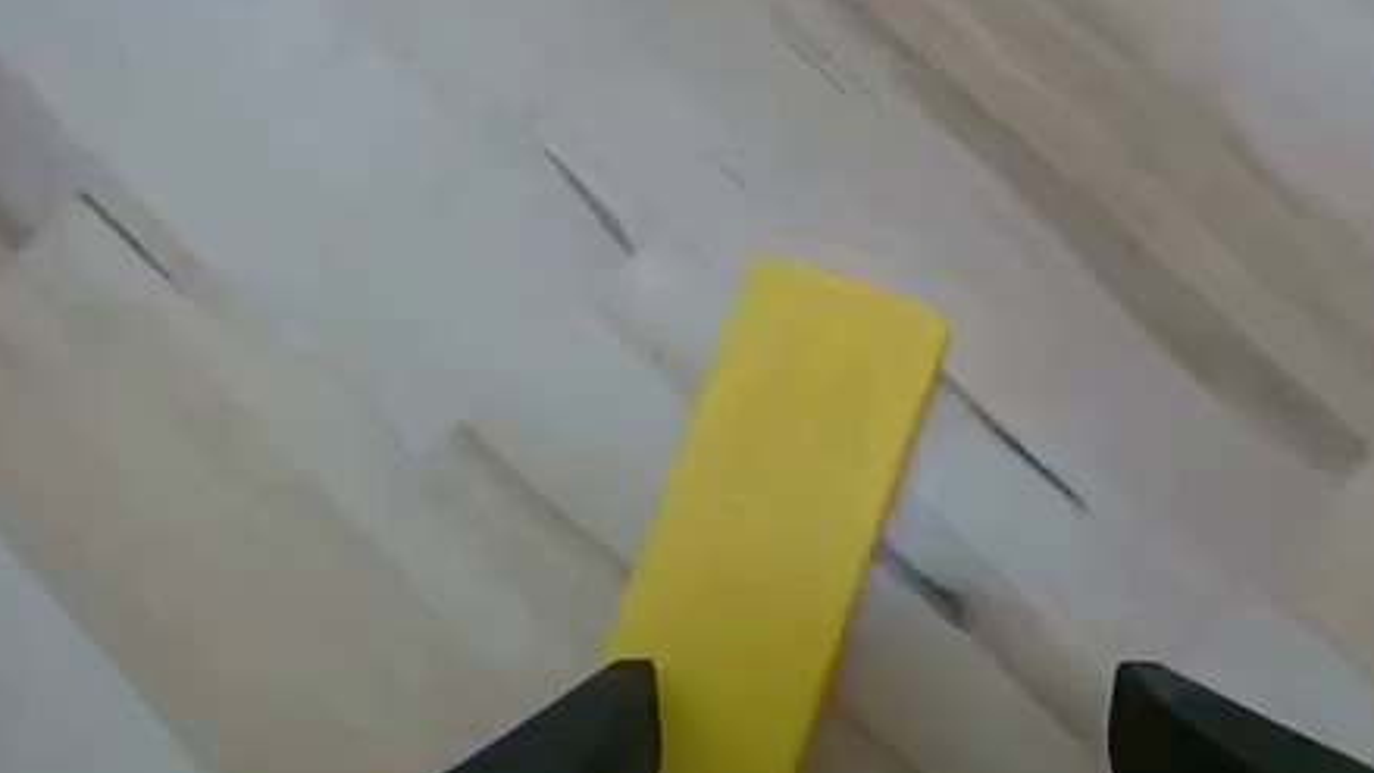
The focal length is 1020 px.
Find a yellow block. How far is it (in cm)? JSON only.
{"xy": [815, 392], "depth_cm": 12.1}
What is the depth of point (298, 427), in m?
0.125
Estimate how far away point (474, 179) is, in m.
0.128
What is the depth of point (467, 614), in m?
0.122
